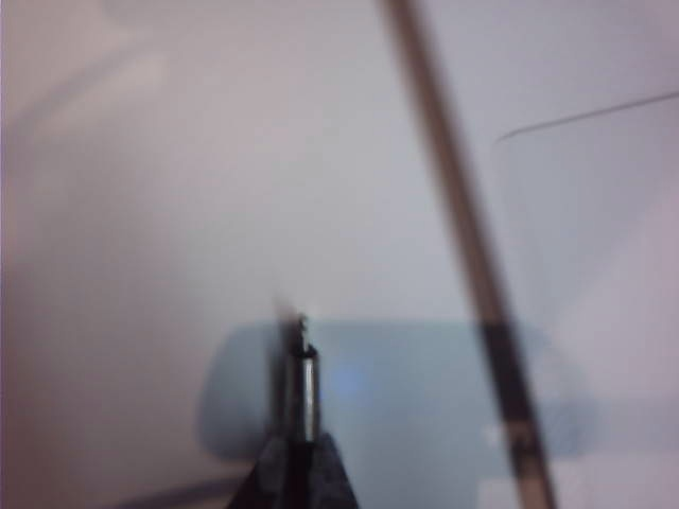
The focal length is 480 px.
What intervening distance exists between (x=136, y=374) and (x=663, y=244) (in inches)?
4.48

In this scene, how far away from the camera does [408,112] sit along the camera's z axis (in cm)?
10.2

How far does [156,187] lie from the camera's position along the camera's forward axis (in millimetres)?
99

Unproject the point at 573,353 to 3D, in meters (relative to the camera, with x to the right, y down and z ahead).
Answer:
(0.048, 0.021, 0.103)

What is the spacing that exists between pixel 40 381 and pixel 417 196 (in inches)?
3.43

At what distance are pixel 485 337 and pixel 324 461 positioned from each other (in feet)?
0.14

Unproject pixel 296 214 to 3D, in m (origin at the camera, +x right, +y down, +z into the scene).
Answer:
(-0.010, -0.008, 0.102)

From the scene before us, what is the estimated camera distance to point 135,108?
9.9 centimetres

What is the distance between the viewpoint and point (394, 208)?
10.3 centimetres

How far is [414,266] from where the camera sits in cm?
10.4

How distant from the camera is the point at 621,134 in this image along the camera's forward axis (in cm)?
10.0

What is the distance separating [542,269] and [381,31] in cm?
6.0

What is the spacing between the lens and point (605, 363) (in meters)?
0.10

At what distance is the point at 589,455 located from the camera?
0.10 m
